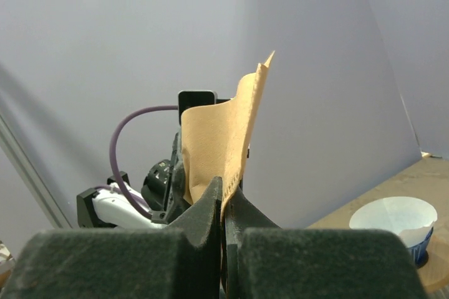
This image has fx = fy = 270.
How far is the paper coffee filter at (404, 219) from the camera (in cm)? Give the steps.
Physical size ~ 10.3 cm
Edge pixels: (363, 206), (430, 228)
Apparent size = sqrt((430 - 363)**2 + (228 - 206)**2) = 71 px
Depth = focal length * physical size / apparent size = 270 * 10.3 / 71 = 39.2 cm
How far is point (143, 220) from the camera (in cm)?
40.6
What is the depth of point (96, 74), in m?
0.678
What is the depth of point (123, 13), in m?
0.672
